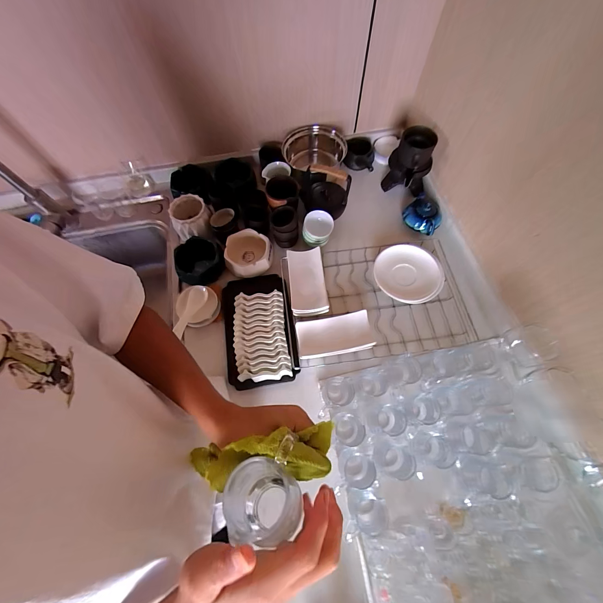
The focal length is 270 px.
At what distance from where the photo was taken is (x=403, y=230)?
27.77 inches

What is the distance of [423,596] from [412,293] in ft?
1.622

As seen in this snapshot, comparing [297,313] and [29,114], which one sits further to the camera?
[29,114]

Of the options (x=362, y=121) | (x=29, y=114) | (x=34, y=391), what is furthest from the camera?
(x=362, y=121)

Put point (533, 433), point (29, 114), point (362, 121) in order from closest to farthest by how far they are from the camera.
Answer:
1. point (533, 433)
2. point (29, 114)
3. point (362, 121)

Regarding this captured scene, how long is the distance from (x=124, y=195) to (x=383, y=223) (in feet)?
2.394

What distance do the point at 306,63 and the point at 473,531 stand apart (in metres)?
0.999

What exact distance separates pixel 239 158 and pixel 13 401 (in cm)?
79.7

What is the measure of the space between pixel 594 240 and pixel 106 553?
2.246 ft

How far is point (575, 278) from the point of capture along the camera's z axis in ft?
1.449

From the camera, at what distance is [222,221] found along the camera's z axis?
0.648 m

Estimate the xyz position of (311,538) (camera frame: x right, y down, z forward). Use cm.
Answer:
(0.7, 17.4, 20.1)

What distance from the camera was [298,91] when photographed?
2.490 ft

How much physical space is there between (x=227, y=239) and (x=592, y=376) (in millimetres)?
722

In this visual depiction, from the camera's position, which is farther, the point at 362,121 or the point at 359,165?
the point at 362,121

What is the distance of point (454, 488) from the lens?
0.477 m

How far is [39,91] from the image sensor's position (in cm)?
61.6

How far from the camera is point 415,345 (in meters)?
0.592

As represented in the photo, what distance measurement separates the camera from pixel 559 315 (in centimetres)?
46.8

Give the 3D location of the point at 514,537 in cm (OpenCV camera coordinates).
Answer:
(33.2, 36.9, 42.8)

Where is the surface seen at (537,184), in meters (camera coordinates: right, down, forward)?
(0.403, -0.200, 0.468)

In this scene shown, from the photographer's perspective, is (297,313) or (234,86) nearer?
(297,313)

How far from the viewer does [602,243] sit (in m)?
0.410
